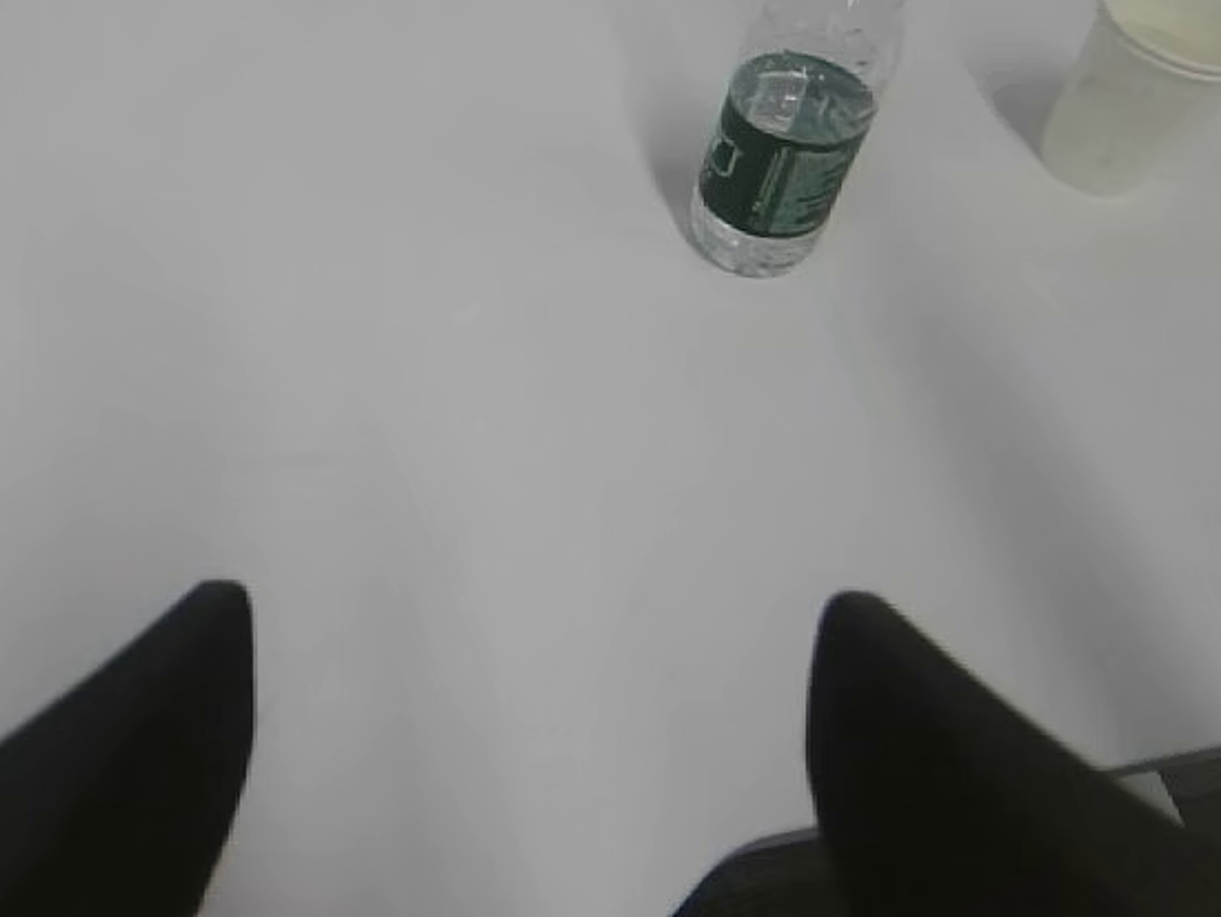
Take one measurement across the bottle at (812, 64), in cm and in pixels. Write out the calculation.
Physical size ≈ 5.3 cm
Edges: (749, 36), (878, 94)
Size in the image = √((878 − 749)² + (94 − 36)²) = 141 px
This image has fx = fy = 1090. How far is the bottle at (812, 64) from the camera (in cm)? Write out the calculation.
Depth = focal length × physical size ÷ size in the image = 1090 × 5.3 ÷ 141 = 41.0 cm
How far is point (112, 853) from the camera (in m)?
0.081
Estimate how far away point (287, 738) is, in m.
0.337
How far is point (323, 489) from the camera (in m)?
0.393
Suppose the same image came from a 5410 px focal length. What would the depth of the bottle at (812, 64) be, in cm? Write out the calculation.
Depth = focal length × physical size ÷ size in the image = 5410 × 5.3 ÷ 141 = 203.4 cm
